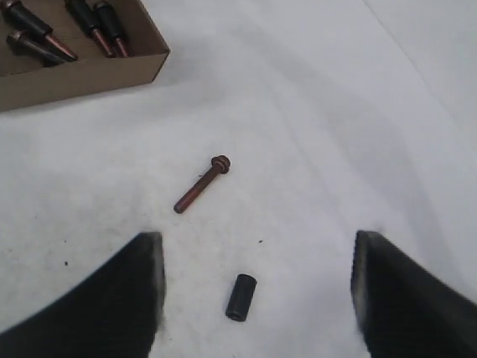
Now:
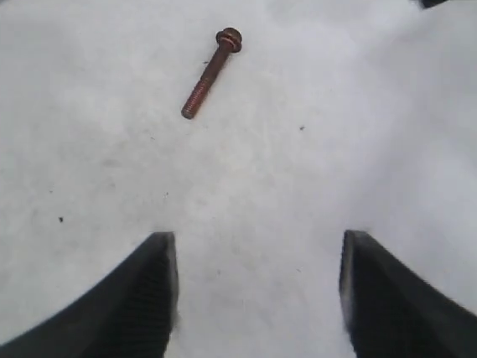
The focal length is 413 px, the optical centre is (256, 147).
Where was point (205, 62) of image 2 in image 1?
[199, 175]
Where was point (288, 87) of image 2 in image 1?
[266, 204]
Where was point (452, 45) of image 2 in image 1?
[410, 191]
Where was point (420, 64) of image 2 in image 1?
[381, 203]
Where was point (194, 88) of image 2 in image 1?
[188, 193]
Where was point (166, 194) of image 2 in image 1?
hidden
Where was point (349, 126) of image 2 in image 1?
[315, 246]
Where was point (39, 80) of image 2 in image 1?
[64, 169]
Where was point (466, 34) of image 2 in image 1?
[423, 183]
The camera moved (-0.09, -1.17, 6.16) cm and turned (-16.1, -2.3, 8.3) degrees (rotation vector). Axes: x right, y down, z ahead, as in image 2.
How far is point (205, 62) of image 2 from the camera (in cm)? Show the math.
Match in image 1: (199, 175)
Lens distortion: small
With the camera's turn undone = (199, 175) rotated by (16.1, 2.3, -8.3) degrees = (211, 65)
Parallax in x = 211 - 205 = 6 px, too small to triangulate
Depth: about 34.0 cm
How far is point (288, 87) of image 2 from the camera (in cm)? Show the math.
Match in image 1: (266, 204)
Lens distortion: small
With the camera's turn undone = (266, 204) rotated by (16.1, 2.3, -8.3) degrees = (282, 84)
Parallax in x = 282 - 288 = -6 px, too small to triangulate
Depth: about 36.6 cm
